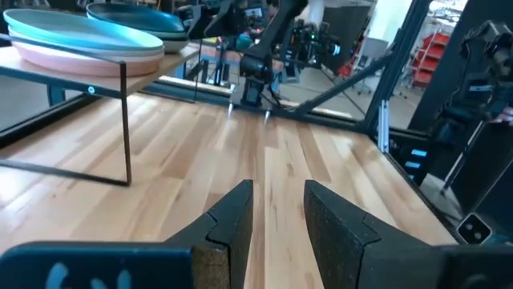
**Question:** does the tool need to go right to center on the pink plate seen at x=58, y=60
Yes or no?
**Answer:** no

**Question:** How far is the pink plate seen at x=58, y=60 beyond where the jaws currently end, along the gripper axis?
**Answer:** Approx. 205 millimeters.

